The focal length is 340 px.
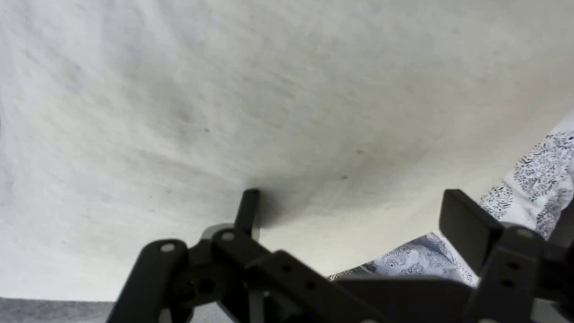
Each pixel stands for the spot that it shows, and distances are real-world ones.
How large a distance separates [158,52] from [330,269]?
0.642 feet

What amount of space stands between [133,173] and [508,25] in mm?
167

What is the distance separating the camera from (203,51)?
10.9cm

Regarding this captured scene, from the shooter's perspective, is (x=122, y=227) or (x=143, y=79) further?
(x=122, y=227)

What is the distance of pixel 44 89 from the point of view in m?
0.11

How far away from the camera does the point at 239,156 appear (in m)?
0.14

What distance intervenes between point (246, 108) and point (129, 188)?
0.07m

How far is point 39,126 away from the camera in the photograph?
122mm

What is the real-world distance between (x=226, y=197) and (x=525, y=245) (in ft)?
0.38

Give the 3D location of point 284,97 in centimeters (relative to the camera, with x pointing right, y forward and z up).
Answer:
(-0.1, 12.8, 2.4)

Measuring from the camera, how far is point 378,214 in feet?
0.67

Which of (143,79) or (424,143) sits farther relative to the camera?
(424,143)

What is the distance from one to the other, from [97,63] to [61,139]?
0.04m

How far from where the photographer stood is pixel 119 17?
0.10 m

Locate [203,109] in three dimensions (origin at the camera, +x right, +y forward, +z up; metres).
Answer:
(-0.030, 0.122, 0.019)

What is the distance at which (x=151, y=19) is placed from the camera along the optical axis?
10.1 cm

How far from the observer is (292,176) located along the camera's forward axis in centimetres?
15.6

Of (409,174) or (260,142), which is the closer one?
(260,142)

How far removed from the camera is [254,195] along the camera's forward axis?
146mm

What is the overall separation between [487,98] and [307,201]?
98 mm

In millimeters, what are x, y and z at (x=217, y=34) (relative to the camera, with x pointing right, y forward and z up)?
(-22, 107, 41)
